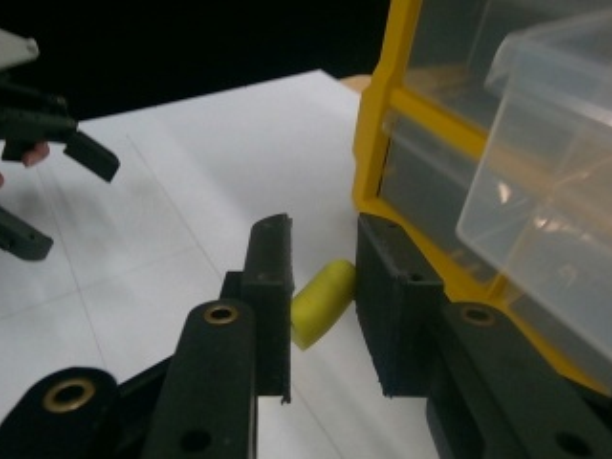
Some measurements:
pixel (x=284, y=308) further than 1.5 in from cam yep
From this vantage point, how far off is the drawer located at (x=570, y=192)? roughly 13.5 cm
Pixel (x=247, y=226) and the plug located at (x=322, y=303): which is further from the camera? pixel (x=247, y=226)
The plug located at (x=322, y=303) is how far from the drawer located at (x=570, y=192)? roughly 9.4 cm
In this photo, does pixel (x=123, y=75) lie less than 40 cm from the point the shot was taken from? nope
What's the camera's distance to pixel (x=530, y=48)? roughly 12.2 cm
